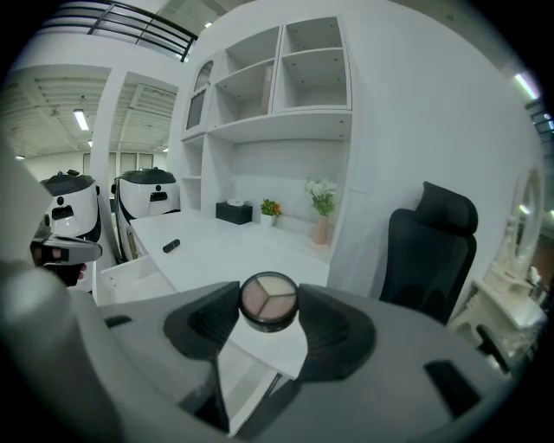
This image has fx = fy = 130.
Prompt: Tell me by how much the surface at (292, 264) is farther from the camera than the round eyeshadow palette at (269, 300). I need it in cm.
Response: about 34.1 cm

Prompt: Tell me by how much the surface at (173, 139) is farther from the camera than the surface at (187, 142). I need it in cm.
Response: about 55.2 cm

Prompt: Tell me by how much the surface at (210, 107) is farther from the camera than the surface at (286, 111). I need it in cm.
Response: about 16.9 cm

